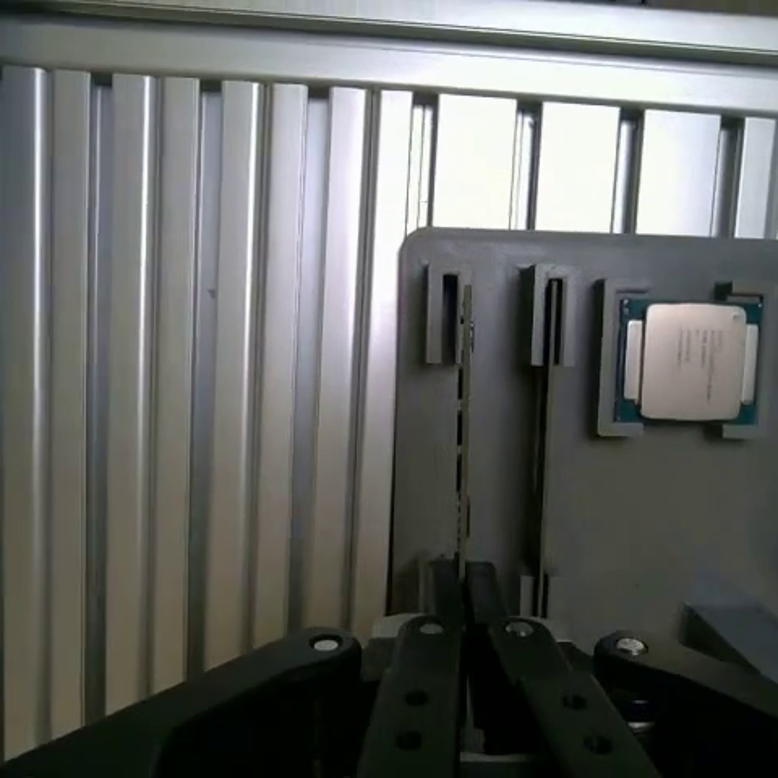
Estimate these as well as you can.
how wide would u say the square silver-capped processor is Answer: 3.7 cm
